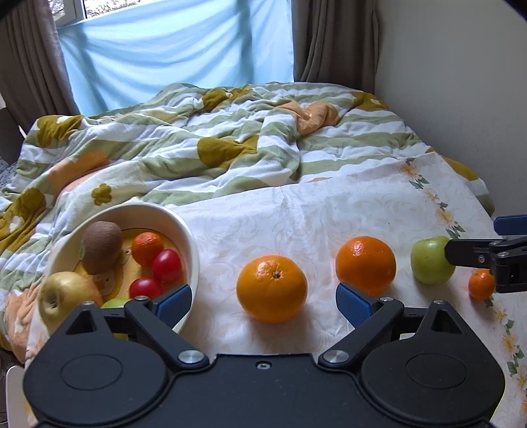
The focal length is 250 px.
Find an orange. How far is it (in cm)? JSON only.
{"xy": [272, 288], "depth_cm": 17.9}
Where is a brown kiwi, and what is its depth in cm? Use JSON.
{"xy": [100, 242], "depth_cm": 21.3}
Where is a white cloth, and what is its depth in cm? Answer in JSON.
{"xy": [296, 217], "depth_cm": 27.5}
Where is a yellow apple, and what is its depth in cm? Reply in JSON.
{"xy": [68, 296], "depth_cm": 15.4}
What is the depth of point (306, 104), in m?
0.89
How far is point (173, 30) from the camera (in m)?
0.90
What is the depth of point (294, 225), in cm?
26.8
